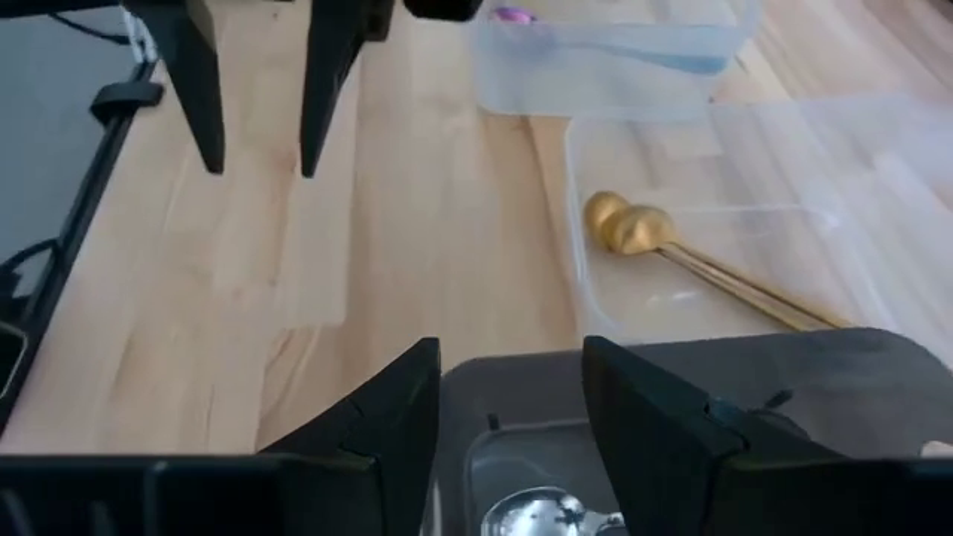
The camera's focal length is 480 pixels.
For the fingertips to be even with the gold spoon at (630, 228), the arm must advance 19.7 centimetres.
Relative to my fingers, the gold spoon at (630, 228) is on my right.
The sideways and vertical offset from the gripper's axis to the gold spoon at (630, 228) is 8.8 centimetres right and 2.6 centimetres down.
